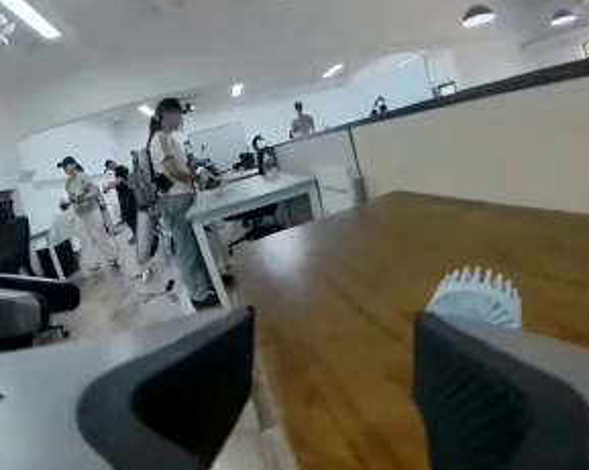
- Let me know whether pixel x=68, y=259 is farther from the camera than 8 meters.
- No.
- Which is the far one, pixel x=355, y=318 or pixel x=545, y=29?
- Pixel x=545, y=29.
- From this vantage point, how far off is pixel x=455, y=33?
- About 4.11 meters.
